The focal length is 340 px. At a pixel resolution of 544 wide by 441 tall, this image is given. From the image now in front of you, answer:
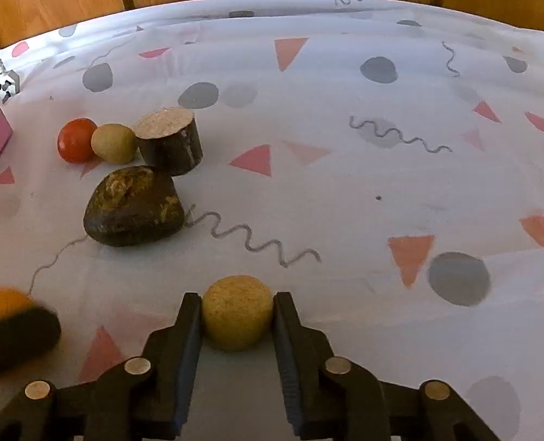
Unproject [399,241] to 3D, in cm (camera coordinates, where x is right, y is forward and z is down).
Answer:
(5.8, 14.3, 0.9)

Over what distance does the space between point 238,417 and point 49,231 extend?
13.4 centimetres

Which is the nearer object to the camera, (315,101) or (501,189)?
(501,189)

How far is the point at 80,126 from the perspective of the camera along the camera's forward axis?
0.175 metres

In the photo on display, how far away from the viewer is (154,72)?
0.236 m

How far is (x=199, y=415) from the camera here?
0.326ft

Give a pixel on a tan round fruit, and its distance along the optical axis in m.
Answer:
(238, 319), 0.104 m

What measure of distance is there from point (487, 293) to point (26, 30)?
1.906 feet

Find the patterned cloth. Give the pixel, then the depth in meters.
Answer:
(434,187), 0.163 meters

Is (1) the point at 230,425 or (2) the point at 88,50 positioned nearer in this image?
(1) the point at 230,425

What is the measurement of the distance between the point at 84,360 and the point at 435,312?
14.1 centimetres

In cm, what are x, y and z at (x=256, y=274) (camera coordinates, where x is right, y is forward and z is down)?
(-0.6, 13.6, 2.2)

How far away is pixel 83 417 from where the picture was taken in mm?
59

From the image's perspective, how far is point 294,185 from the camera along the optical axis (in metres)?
0.167

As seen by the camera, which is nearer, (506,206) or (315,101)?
(506,206)

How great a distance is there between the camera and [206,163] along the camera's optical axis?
0.181 m

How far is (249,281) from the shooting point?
0.112 metres

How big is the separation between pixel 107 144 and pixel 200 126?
0.197 feet

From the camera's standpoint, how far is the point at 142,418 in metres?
0.061
